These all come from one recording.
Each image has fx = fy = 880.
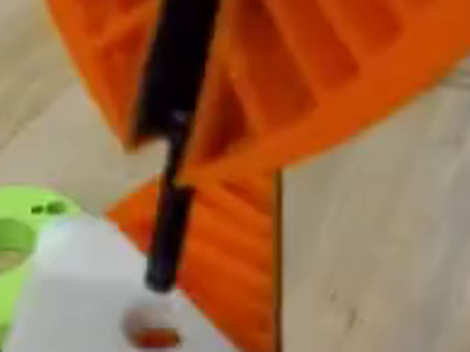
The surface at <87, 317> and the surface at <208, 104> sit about 4 cm from each other.
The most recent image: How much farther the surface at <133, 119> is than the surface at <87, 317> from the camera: 3 cm.
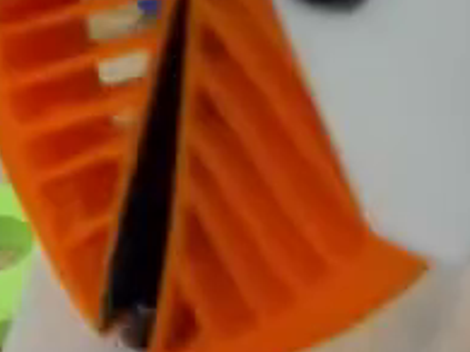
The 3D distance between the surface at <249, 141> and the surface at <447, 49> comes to 4 cm.
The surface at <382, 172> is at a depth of 11 cm.
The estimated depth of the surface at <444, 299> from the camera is 38 cm.
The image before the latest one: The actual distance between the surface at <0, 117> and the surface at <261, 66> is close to 40 cm.
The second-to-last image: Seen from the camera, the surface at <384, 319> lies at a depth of 38 cm.
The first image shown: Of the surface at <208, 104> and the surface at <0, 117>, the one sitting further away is the surface at <0, 117>.
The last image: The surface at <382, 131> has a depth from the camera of 11 cm.
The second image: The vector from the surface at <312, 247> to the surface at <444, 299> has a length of 27 cm.
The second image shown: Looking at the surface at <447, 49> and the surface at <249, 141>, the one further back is the surface at <249, 141>.
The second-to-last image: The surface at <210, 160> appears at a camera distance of 14 cm.
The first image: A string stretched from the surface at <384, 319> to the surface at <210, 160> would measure 26 cm.
